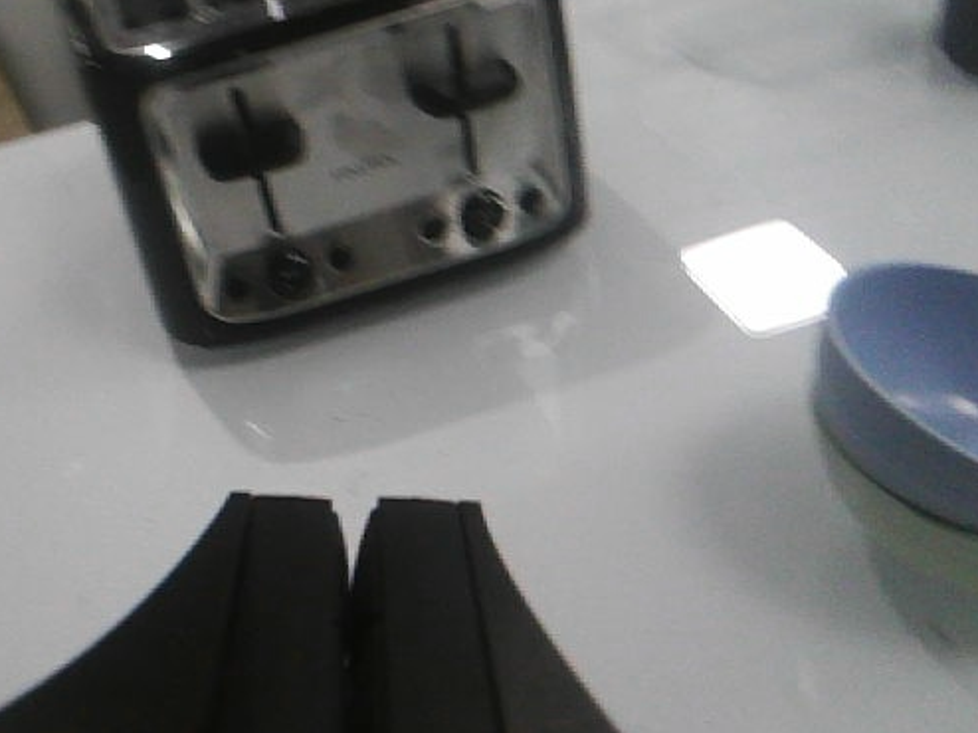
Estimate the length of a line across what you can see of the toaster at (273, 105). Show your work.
True size: about 23.8 cm
Opposite edges: (112, 158), (558, 12)
Size in pixels = sqrt((558 - 112)^2 + (158 - 12)^2) = 469 px
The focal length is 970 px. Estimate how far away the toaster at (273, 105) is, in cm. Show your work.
Depth = focal length * true size / size in pixels = 970 * 23.8 / 469 = 49.2 cm
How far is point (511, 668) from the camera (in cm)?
8.5
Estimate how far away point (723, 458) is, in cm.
44.0
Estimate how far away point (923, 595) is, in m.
0.37
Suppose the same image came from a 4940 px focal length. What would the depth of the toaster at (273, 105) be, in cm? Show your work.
Depth = focal length * true size / size in pixels = 4940 * 23.8 / 469 = 250.7 cm
